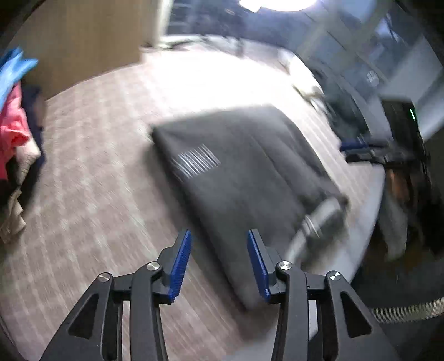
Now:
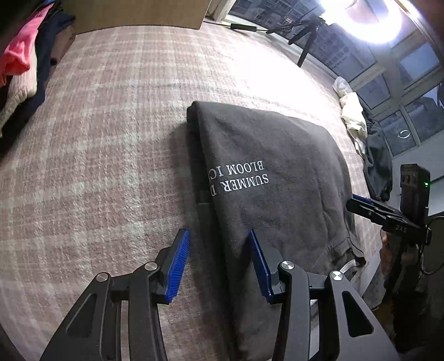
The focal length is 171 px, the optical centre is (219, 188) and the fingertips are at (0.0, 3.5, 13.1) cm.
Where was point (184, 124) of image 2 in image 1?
[152, 145]
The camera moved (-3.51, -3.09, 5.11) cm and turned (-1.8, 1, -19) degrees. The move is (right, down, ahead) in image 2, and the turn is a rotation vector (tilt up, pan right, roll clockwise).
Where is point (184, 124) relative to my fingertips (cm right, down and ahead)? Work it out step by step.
In image 1: (152, 145)
Lens distortion: too large to triangulate
Depth ~ 15.7 cm
Right of the camera ~ -3.5 cm
Down from the camera ~ -6.2 cm
From the fingertips = (right, down, depth) - fingertips = (-3.5, -6.2, 15.7) - (0.0, 3.5, 13.1) = (-3.5, -9.7, 2.6) cm
Is that point where the fingertips would close? no
